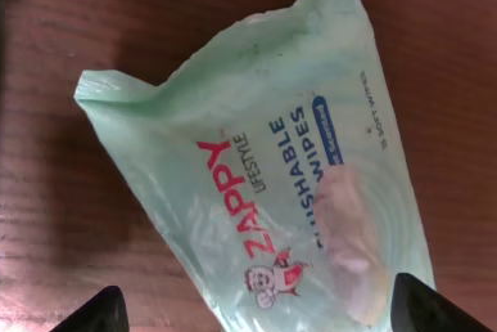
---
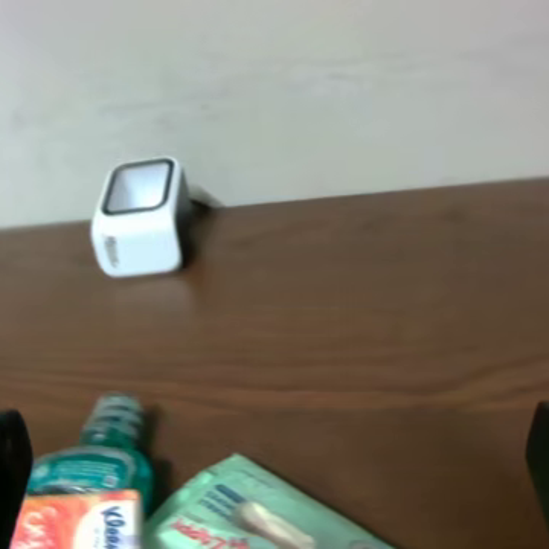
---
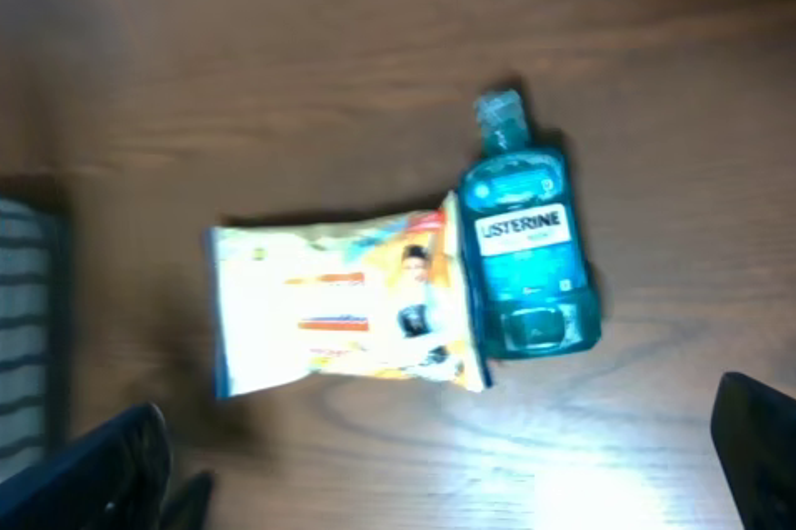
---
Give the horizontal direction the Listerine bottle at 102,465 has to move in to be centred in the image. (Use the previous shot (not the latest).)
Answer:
right
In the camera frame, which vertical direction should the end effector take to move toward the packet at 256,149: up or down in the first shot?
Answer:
up
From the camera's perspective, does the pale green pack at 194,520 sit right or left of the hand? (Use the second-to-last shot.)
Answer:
left
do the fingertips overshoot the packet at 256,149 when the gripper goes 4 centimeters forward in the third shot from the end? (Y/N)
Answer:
Y
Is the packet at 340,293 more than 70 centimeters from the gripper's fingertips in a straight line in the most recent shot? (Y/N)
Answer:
N
